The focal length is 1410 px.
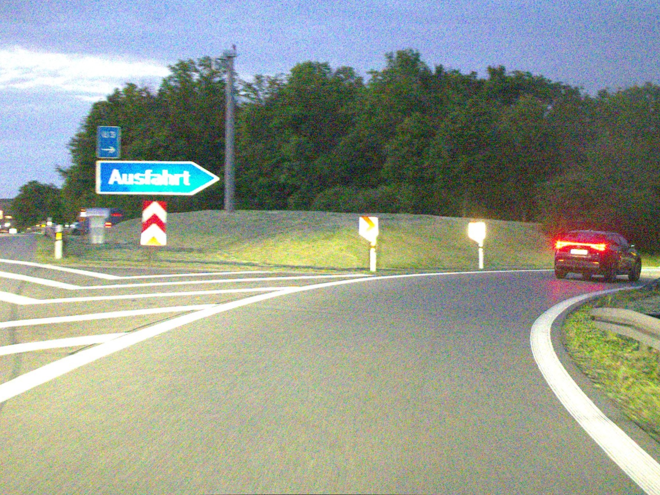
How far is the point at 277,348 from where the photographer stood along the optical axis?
52.4 feet

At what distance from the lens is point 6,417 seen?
32.9ft

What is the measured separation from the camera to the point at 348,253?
44.4m

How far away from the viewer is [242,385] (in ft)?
41.0

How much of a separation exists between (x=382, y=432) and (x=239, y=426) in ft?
3.43

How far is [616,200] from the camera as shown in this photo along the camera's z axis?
6903 cm

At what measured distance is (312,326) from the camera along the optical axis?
19.2 m

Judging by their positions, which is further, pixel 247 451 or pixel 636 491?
pixel 247 451

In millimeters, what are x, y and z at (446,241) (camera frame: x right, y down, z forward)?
(4393, -245, 53563)

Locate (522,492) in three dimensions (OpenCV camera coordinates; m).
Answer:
(1.10, 1.40, 8.16)

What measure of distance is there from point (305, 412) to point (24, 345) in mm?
4939

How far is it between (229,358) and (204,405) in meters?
3.55

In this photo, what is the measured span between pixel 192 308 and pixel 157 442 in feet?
40.0

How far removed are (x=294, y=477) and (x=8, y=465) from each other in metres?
1.67

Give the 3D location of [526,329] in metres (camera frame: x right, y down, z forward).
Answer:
(2.97, 1.23, 21.37)

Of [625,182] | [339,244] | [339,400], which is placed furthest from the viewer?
[625,182]

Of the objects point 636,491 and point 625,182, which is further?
point 625,182

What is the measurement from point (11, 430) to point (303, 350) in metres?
6.78

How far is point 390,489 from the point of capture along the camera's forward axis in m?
8.04

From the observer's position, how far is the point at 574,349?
18.4 m

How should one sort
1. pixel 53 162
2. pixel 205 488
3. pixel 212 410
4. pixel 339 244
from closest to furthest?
pixel 205 488
pixel 212 410
pixel 53 162
pixel 339 244

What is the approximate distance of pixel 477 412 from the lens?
11.5 meters

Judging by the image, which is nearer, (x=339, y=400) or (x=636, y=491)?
(x=636, y=491)
